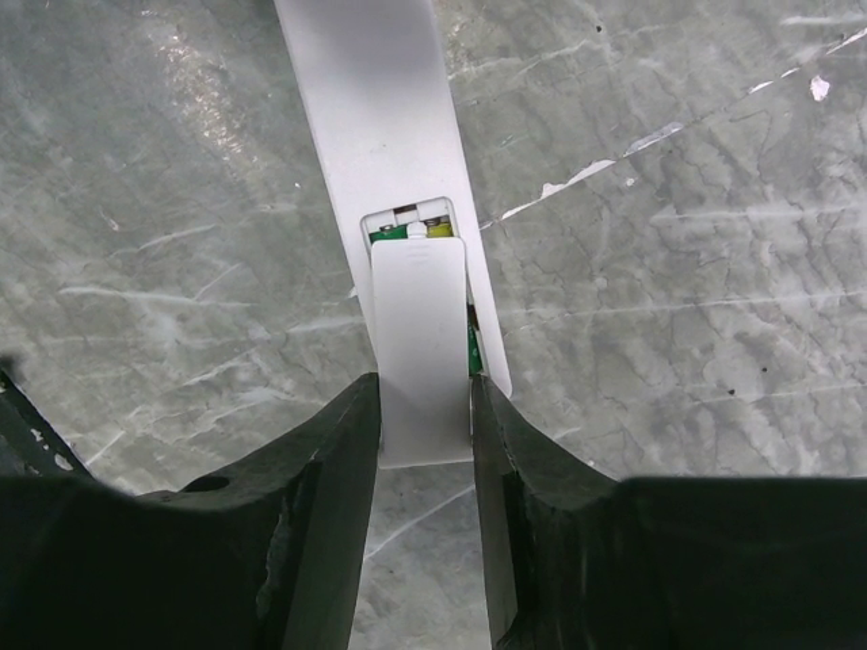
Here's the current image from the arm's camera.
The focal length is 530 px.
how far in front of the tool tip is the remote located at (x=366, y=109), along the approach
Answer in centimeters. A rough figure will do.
4
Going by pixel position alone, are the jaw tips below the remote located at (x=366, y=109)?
yes
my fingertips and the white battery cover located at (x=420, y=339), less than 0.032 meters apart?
yes
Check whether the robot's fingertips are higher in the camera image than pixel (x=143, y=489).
yes
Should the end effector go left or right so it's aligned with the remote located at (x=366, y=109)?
left
